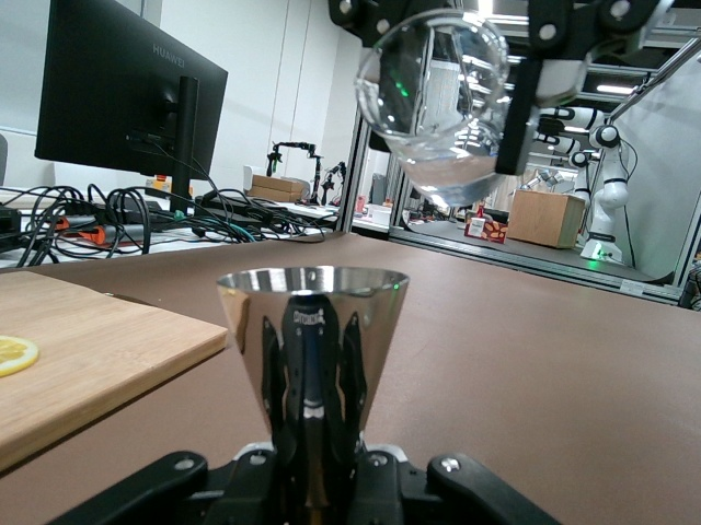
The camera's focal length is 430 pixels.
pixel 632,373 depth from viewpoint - 50.7 cm
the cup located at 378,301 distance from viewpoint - 10.2 cm
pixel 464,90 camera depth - 20.3 cm
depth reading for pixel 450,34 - 19.9 cm
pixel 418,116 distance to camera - 21.0 cm
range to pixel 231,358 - 35.6 cm
